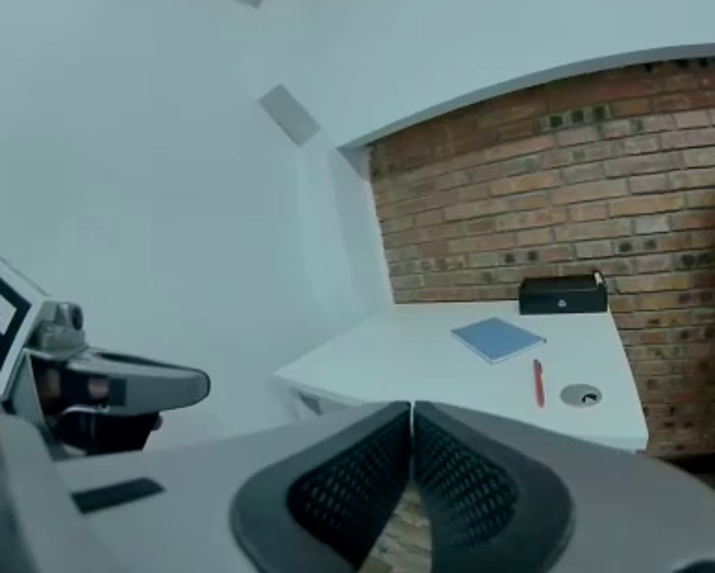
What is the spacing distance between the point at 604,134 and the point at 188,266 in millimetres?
1272

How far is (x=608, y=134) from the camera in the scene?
53.3 cm

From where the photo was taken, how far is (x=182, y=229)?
771 mm

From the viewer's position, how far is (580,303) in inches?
23.33

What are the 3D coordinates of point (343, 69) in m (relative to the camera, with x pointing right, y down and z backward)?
(-0.085, -0.804, -0.895)

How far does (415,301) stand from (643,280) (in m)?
0.82

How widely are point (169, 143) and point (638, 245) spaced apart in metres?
1.41

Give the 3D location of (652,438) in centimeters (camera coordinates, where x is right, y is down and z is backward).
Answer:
(101.1, 58.3, -59.4)

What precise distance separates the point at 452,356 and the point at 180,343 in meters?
0.73

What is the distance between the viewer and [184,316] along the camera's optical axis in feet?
2.52

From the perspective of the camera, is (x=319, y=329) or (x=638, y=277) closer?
(x=638, y=277)

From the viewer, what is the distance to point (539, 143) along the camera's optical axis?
676 millimetres

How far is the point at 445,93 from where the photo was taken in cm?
69.4

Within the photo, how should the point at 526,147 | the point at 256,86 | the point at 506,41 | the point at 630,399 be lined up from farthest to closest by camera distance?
the point at 256,86
the point at 526,147
the point at 506,41
the point at 630,399

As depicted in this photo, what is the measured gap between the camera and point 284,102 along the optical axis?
0.90 m

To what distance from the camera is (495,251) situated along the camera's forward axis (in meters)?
0.86

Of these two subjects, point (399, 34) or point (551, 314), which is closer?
point (551, 314)

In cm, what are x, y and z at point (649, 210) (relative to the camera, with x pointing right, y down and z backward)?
(80.9, -20.9, -50.8)

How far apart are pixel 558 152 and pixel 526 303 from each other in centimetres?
47.4

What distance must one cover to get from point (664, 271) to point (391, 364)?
0.83 m

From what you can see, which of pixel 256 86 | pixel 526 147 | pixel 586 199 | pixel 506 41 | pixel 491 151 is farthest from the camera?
pixel 256 86

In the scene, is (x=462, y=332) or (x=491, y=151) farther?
(x=491, y=151)

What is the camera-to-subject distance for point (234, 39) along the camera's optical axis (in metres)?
0.84
